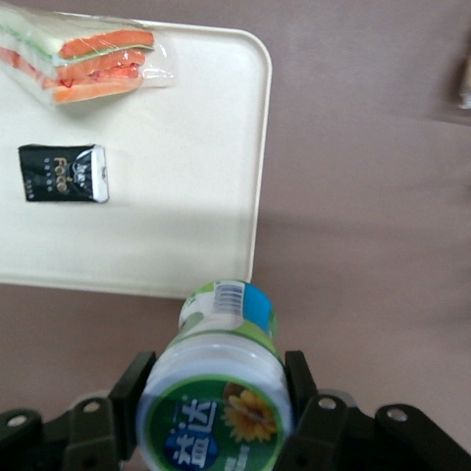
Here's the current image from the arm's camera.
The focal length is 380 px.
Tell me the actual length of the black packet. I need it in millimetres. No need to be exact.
75 mm
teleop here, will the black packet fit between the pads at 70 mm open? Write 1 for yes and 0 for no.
1
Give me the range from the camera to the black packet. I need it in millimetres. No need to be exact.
352 mm
